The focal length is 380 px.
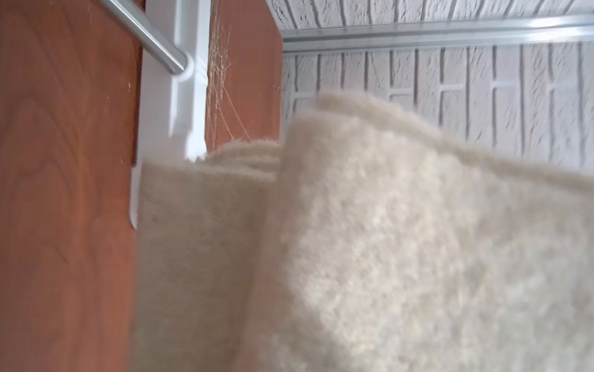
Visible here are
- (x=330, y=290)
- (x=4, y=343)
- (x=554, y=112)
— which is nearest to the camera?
(x=330, y=290)

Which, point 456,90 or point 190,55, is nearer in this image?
point 190,55

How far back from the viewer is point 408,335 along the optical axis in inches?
3.46

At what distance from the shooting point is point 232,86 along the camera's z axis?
0.48 metres

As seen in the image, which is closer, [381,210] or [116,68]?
[381,210]

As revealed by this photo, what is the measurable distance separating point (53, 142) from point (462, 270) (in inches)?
9.05

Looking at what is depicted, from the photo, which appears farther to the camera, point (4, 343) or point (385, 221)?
point (4, 343)

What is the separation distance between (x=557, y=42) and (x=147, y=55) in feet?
2.27

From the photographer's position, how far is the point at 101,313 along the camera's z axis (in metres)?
0.26

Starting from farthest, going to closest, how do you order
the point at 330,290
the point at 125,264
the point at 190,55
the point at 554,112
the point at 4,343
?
the point at 554,112 > the point at 190,55 > the point at 125,264 > the point at 4,343 > the point at 330,290

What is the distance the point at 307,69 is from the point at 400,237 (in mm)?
712

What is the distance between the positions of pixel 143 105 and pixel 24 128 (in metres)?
0.10

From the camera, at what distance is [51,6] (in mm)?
235

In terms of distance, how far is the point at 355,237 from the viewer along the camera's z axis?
88 mm

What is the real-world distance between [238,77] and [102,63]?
241 millimetres

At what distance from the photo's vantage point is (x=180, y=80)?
308 mm

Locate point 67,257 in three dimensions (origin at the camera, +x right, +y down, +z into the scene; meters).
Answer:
(-0.136, 0.042, 0.233)

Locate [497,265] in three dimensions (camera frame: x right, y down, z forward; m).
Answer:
(0.050, 0.019, 0.090)

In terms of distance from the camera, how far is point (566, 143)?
638mm

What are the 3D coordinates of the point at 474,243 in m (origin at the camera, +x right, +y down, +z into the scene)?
(0.044, 0.014, 0.091)

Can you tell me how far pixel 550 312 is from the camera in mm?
87

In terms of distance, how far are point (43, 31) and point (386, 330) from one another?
0.24m

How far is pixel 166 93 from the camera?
0.30 meters
